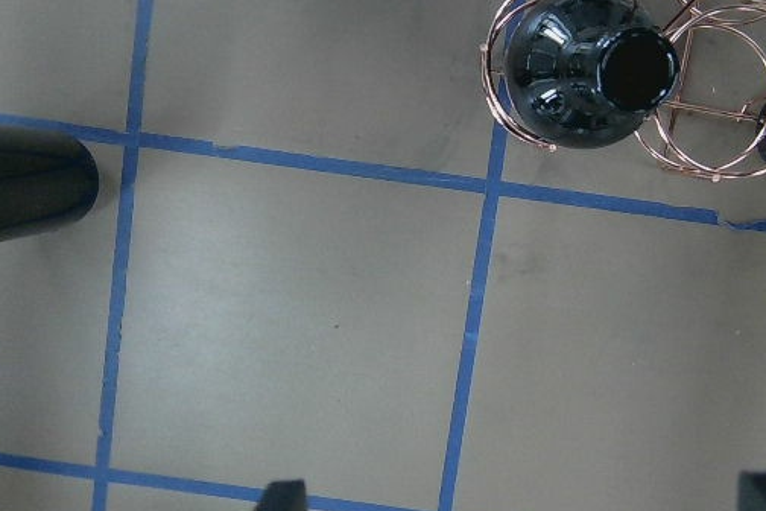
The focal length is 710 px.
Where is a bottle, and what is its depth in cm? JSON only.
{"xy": [591, 64], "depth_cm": 22.6}
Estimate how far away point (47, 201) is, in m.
0.408
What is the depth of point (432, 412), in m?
0.494
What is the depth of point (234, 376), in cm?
49.3
